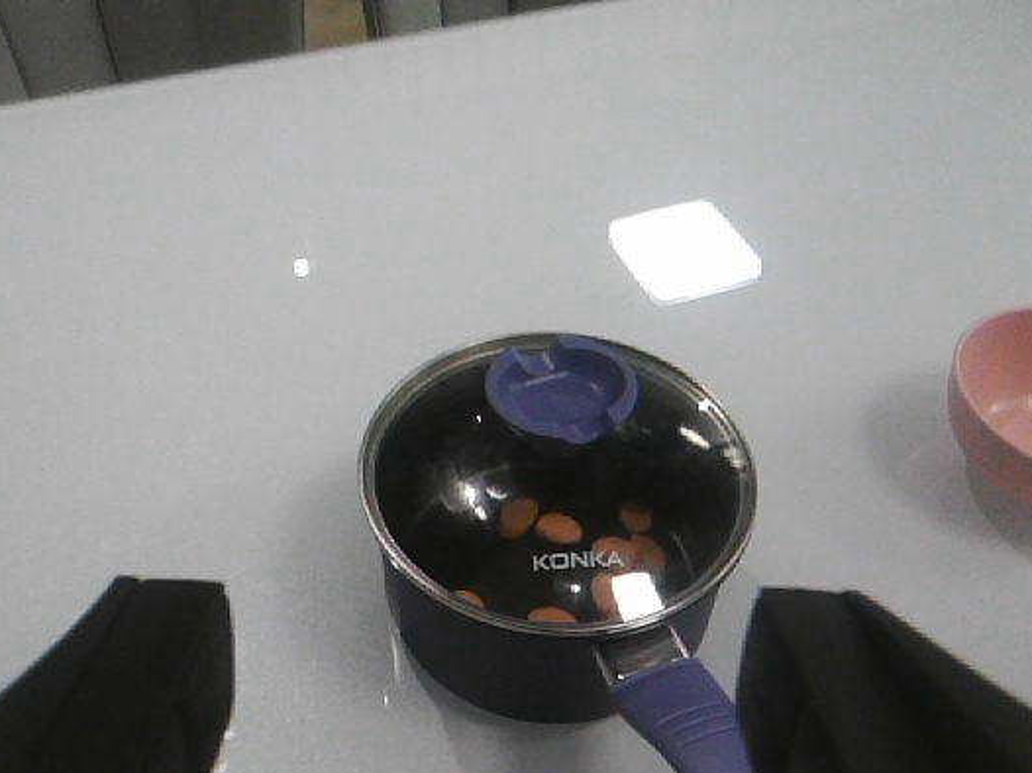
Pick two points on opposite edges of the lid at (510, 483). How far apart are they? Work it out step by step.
Physical size: about 16.7 cm
Endpoints: (361, 483), (754, 483)
Apparent size = 754 - 361 = 393 px
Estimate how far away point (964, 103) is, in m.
0.810
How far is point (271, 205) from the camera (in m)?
0.704
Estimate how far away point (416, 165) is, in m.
0.742
